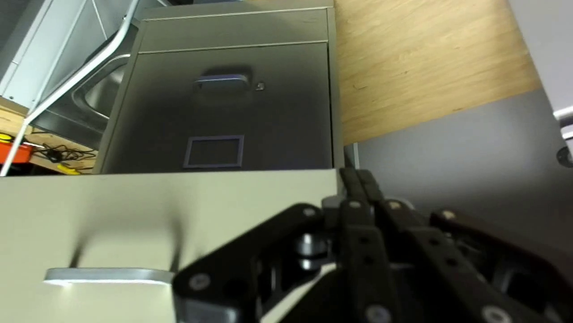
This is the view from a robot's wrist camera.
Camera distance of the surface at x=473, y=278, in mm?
80 millimeters.

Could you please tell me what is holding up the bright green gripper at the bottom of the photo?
The gripper at the bottom is black rather than green, and what holds it up isn't visible.

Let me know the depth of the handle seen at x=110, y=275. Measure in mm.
244 millimeters.

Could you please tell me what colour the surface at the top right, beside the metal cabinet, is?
Light wood brown

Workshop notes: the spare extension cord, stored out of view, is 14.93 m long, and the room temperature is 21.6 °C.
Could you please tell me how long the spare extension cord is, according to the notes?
14.93 m

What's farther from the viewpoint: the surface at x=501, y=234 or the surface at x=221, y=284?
The surface at x=501, y=234.

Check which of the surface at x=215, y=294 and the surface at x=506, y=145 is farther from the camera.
The surface at x=506, y=145.

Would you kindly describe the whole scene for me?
A wrist or gripper camera looks at a metal cabinet with a drawer front that has a handle, a lock and an empty label frame. A pale panel with a long bar handle is in front of it, and a black gripper reaches in from the bottom. A wood-grain surface and grey panels are on the right, while a metal basin, some cables and an orange-red object are on the left.

